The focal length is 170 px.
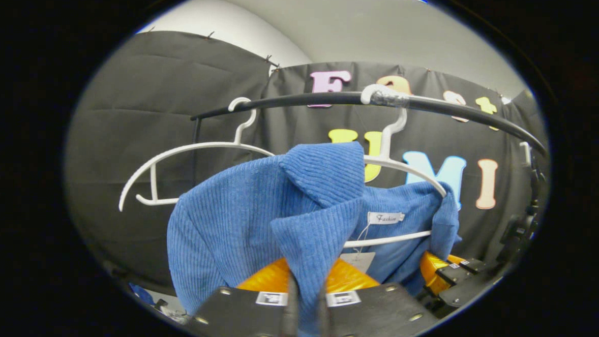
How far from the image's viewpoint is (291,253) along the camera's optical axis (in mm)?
97

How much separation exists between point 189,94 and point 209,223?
0.981 meters

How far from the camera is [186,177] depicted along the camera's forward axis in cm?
73.8

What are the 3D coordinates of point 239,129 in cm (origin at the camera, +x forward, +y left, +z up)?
(27.7, 11.1, 8.2)

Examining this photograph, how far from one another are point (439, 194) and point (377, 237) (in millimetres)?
116

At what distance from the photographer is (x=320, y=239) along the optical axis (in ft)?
0.304

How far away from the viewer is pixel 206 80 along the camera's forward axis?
767mm

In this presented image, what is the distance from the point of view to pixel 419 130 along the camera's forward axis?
2.351ft

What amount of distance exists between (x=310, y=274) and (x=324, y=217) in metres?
0.045

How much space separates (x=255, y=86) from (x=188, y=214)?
1.253m

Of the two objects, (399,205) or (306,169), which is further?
(399,205)

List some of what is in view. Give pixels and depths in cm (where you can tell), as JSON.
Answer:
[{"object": "blue ribbed garment", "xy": [245, 223], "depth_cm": 12.2}, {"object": "black rail", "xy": [306, 101], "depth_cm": 20.5}, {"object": "white hanger", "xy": [408, 168]}]

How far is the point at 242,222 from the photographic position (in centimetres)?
12.1

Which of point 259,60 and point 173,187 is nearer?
point 173,187

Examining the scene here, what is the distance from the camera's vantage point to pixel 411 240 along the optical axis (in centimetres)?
16.9

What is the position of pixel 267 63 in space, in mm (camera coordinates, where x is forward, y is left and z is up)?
(1151, 295, 1072)

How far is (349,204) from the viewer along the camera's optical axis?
10.1 centimetres

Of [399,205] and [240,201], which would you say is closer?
[240,201]
